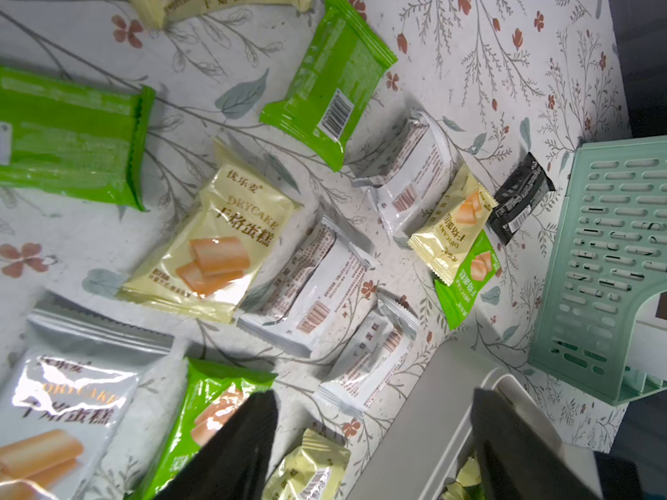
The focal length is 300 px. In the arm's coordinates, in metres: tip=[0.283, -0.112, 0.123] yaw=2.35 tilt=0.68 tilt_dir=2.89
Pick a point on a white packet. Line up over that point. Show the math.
White packet: at (377, 350)
Going straight down, the gripper lands at: (277, 311)
Error right in the image ≈ 0.067 m
Error up in the image ≈ -0.040 m
Image right, in the arm's axes = (cos(yaw), sin(yaw)) = (cos(2.35), sin(2.35)) = (-0.703, 0.711)
Image up, in the arm's axes = (-sin(yaw), cos(yaw)) = (-0.711, -0.703)
Move = error right * image right + error up * image up = 0.067 * (-0.703, 0.711) + (-0.040) * (-0.711, -0.703) = (-0.019, 0.076) m
Goal = tip + move = (0.283, -0.112) + (-0.019, 0.076) = (0.264, -0.036) m
Length of the move = sqrt((-0.019)^2 + 0.076^2) = 0.078 m
Already lined up (within 0.02 m)? 0.078 >= 0.02, so no
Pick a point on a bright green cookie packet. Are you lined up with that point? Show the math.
Bright green cookie packet: at (480, 265)
Going straight down, the gripper lands at: (277, 311)
Error right in the image ≈ 0.183 m
Error up in the image ≈ 0.002 m
Image right, in the arm's axes = (cos(yaw), sin(yaw)) = (cos(2.35), sin(2.35)) = (-0.703, 0.711)
Image up, in the arm's axes = (-sin(yaw), cos(yaw)) = (-0.711, -0.703)
Move = error right * image right + error up * image up = 0.183 * (-0.703, 0.711) + 0.002 * (-0.711, -0.703) = (-0.130, 0.129) m
Goal = tip + move = (0.283, -0.112) + (-0.130, 0.129) = (0.153, 0.017) m
Length of the move = sqrt((-0.130)^2 + 0.129^2) = 0.183 m
Lined up (within 0.02 m)? 0.183 >= 0.02, so no
